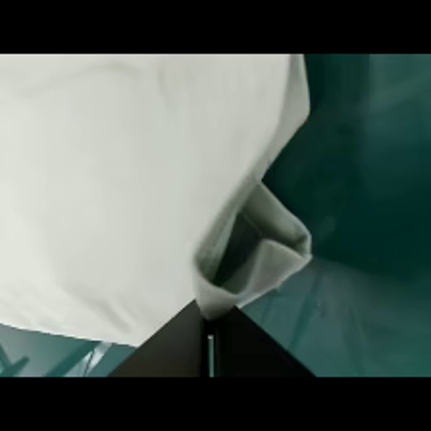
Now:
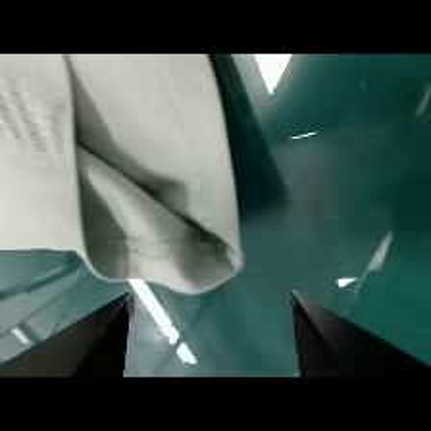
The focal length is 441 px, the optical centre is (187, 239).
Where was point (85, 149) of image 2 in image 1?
moved
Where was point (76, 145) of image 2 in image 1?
moved
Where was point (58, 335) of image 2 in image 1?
on the gripper
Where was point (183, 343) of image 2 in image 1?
out of view
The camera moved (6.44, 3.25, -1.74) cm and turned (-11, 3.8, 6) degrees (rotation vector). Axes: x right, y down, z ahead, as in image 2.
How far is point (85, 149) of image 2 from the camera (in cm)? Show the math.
Same point in image 1: it moved, so can't triangulate
Depth by eye ≈ 20.2 cm
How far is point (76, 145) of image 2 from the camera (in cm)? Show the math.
Same point in image 1: it moved, so can't triangulate
Depth by eye ≈ 19.9 cm
